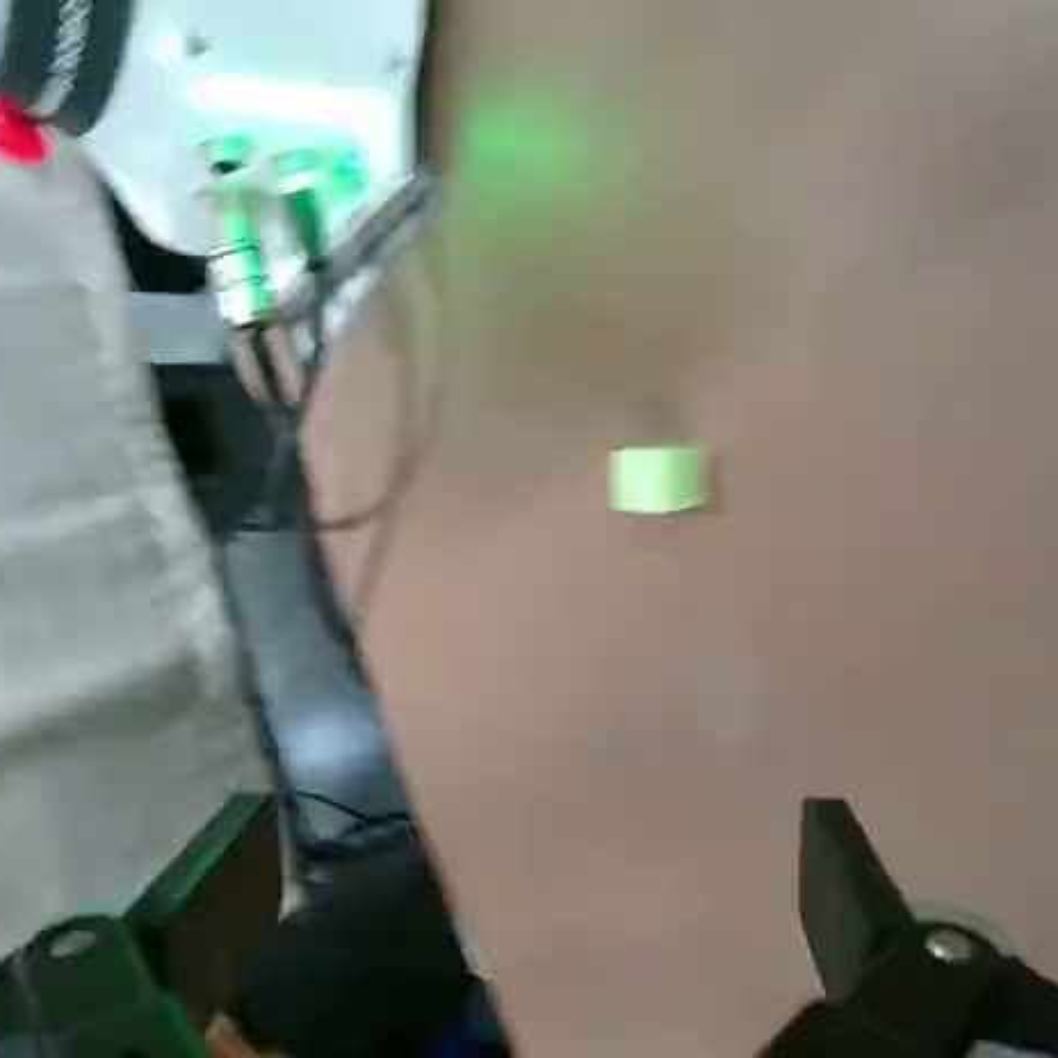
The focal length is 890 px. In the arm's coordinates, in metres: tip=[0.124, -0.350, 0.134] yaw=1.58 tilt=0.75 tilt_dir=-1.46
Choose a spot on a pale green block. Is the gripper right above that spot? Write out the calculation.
Pale green block: pixel (650, 477)
Spot straight below the gripper: (915, 621)
Gap right in the picture ≈ -0.102 m
Gap up in the picture ≈ 0.034 m
Picture right, in the arm's axes = (cos(yaw), sin(yaw)) = (cos(1.58), sin(1.58)) = (-0.009, 1.000)
Picture up, in the arm's axes = (-sin(yaw), cos(yaw)) = (-1.000, -0.009)
Move = gap right * picture right + gap up * picture up = -0.102 * (-0.009, 1.000) + 0.034 * (-1.000, -0.009) = (-0.033, -0.102) m
Target = tip + move = (0.124, -0.350) + (-0.033, -0.102) = (0.091, -0.452) m
Distance to move = sqrt((-0.033)^2 + (-0.102)^2) = 0.107 m
Lined up (within 0.02 m)? 0.107 >= 0.02, so no
